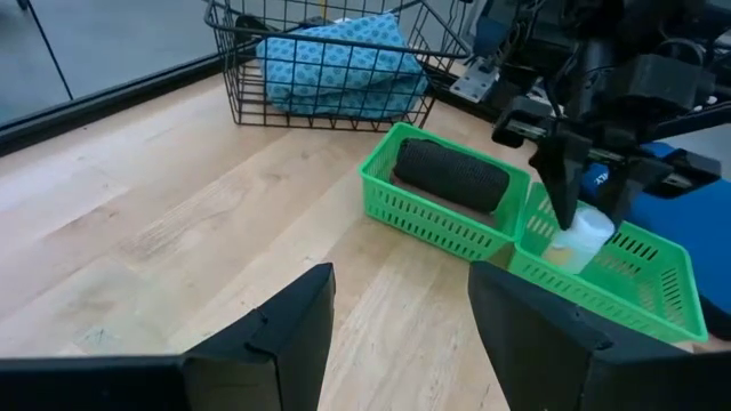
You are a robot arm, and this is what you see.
**Is the small white bottle positioned on the right or on the left of the stubby black fabric roll, as seen in the image?**
right

**In the image, to move the small white bottle to the stubby black fabric roll, is the direction down or up?**
up

**Would the fingertips stop short of the small white bottle with the gripper advancing 40 centimetres?**
no

